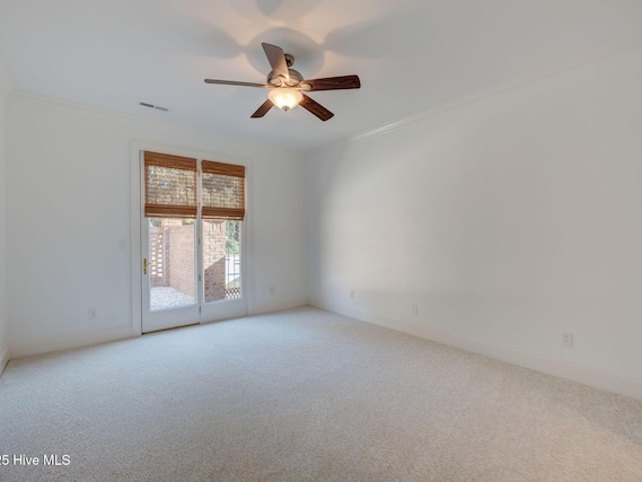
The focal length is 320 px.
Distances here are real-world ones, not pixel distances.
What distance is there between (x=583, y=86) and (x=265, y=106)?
2740 millimetres

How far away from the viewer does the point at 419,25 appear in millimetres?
2197

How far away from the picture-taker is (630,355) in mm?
2387

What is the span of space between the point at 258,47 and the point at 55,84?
7.12 ft

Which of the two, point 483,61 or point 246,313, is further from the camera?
point 246,313

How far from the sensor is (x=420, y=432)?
202 cm

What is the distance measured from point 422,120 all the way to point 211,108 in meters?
2.50

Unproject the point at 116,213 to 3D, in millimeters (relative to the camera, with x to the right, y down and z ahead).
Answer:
(-2470, -327, 3880)

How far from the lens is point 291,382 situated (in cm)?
274

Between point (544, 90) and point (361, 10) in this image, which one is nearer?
point (361, 10)

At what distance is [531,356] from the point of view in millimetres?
2915

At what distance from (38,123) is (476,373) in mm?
5101

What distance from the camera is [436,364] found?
3.08m

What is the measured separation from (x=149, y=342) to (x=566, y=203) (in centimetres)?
457

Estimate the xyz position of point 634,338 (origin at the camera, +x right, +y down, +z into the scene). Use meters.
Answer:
(2.42, 0.75, 2.37)

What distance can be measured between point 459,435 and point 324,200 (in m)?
3.88

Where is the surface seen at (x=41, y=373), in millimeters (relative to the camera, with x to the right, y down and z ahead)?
(-2559, 1211, 2950)

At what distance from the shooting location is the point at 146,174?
4.07m

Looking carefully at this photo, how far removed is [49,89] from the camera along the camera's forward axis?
324 cm

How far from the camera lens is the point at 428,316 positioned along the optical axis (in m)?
3.78

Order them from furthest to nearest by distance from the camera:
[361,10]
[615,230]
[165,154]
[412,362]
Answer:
1. [165,154]
2. [412,362]
3. [615,230]
4. [361,10]

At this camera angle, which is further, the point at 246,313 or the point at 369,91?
the point at 246,313

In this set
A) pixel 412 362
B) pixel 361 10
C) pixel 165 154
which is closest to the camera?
pixel 361 10
